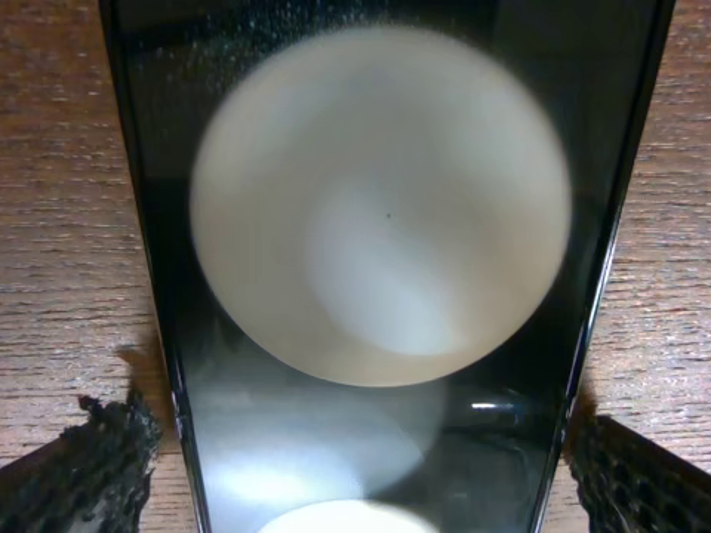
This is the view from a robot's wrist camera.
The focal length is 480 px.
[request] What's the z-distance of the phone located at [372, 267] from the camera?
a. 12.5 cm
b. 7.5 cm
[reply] b
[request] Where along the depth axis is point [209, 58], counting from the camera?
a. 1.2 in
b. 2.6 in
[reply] b
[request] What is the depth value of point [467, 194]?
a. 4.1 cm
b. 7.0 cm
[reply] b
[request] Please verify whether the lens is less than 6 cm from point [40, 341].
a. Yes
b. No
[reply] b
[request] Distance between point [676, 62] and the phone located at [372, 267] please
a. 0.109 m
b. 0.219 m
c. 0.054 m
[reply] c
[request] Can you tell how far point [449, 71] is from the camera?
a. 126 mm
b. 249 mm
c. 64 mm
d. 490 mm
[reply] c
